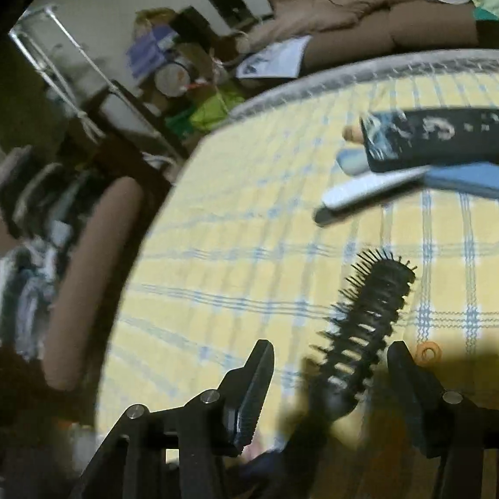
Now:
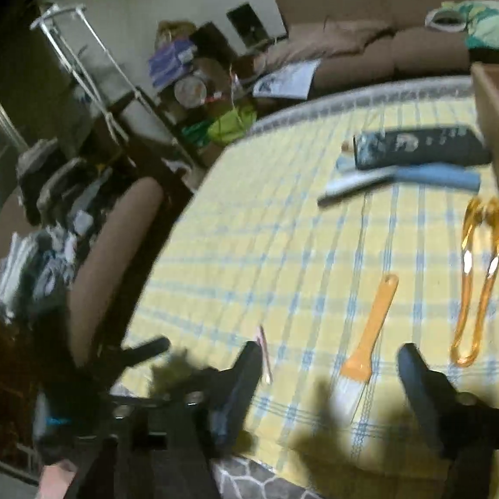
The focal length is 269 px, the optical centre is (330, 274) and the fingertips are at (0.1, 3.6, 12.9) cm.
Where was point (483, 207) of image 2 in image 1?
out of view
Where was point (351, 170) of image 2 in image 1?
[362, 169]
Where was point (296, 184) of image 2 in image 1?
[284, 188]
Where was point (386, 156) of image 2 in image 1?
[412, 148]
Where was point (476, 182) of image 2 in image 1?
out of view
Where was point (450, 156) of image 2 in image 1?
[496, 152]
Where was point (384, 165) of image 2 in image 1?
[410, 162]
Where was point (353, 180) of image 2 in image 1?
[366, 184]
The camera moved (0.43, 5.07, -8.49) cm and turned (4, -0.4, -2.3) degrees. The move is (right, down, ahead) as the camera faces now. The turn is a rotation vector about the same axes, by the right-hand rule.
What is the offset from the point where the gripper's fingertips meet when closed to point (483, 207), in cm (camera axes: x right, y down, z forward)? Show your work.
Same point in image 1: out of view, so can't triangulate
Depth ≈ 19.7 cm
Right of the camera ≈ 13.0 cm
Down from the camera ≈ -5.7 cm
Offset = (right, down, depth) − fingertips = (13.0, -5.7, 19.7) − (0.1, 3.6, 12.9) = (12.9, -9.3, 6.8) cm
Would the fingertips close on that exact spot? no
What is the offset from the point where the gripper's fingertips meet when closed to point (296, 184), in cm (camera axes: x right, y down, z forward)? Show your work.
Same point in image 1: (284, 188)
Lens distortion: small
With the camera's turn undone = (284, 188) rotated by (-4, 0.4, 2.3) degrees = (290, 207)
Disparity in y = 207 − 184 = 23 px
Pixels from centre = 207 − 274 = -67 px
Depth = (focal length × move down − pixels from centre × move ahead) / disparity = (269 × 5.07 − (-67) × (-8.49)) / 23 = (1363.83 − 568.83) / 23 = 795 / 23 = 34.6 cm
Right of the camera ≈ -4.5 cm
Down from the camera ≈ -12.2 cm
Offset = (right, down, depth) − fingertips = (-4.5, -12.2, 34.6) − (0.1, 3.6, 12.9) = (-4.6, -15.8, 21.7) cm
Would the fingertips close on that exact spot? no
